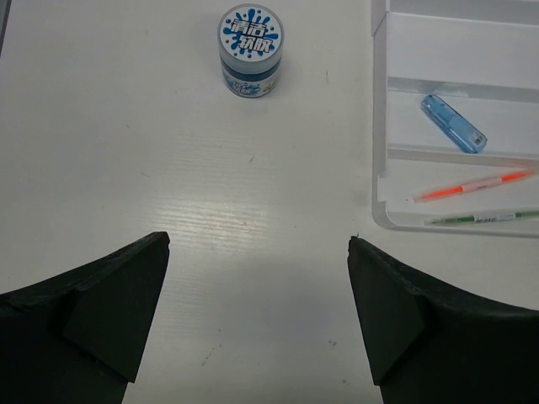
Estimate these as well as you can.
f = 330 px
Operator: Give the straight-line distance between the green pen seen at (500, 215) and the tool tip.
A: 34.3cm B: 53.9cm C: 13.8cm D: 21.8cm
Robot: A
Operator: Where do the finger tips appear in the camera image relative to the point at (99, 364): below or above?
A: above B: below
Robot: A
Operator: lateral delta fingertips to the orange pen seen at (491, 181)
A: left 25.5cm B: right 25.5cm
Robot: B
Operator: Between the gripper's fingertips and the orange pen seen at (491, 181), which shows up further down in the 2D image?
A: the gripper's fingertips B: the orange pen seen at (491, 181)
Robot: A
